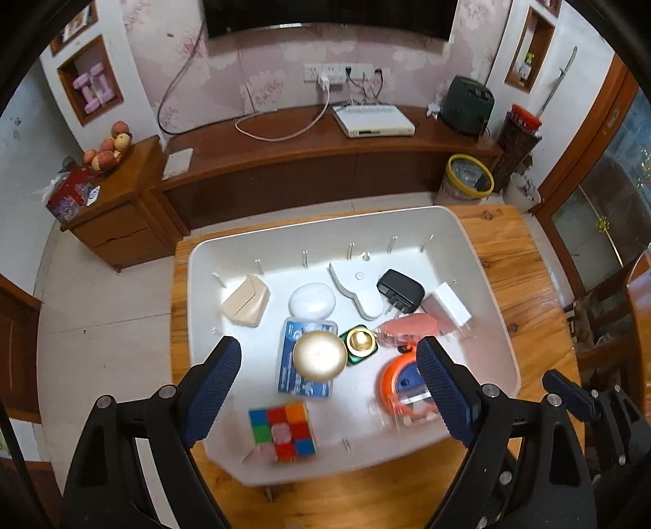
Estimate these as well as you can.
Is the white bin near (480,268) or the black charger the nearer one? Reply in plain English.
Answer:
The white bin, by the look of it.
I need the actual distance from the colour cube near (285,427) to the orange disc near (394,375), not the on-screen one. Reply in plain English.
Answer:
Looks like 4.8 inches.
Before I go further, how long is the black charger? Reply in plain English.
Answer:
About 2.3 inches, I think.
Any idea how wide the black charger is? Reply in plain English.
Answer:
Looks like 1.6 inches.
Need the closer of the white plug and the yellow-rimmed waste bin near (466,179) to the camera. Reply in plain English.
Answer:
It's the white plug.
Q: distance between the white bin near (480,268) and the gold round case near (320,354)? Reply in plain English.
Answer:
~7.8 inches
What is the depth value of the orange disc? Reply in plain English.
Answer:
Estimated at 9.5 inches.
